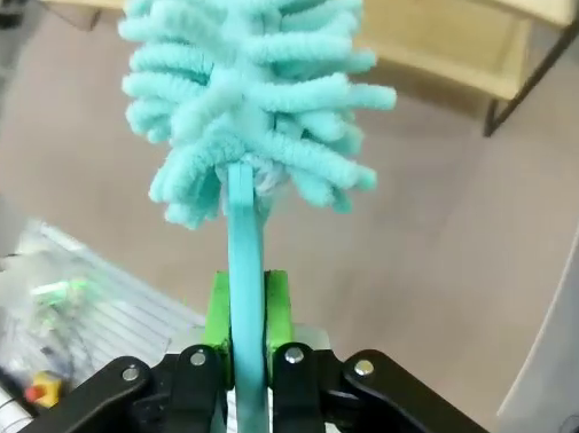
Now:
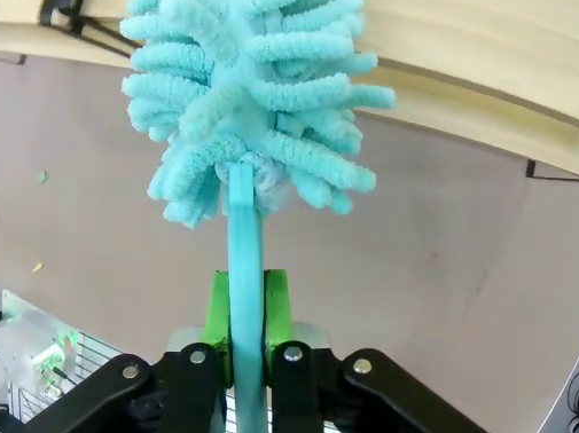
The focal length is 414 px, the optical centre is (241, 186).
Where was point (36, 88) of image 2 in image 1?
[93, 50]
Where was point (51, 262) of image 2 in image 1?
[74, 190]
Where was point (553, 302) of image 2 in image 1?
[512, 263]
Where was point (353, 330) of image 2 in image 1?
[319, 264]
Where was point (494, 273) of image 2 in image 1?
[452, 224]
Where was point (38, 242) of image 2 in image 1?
[68, 172]
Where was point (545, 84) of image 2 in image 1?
out of view
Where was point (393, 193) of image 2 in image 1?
[363, 144]
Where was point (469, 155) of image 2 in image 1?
[430, 118]
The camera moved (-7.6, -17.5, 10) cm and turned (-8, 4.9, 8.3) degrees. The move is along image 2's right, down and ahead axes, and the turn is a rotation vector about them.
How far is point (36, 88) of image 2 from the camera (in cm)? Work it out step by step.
Same point in image 1: (93, 50)
Lens distortion: too large to triangulate
Depth ~ 63.3 cm
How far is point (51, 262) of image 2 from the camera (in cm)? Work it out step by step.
Same point in image 1: (74, 190)
Lens distortion: too large to triangulate
Depth ~ 64.7 cm
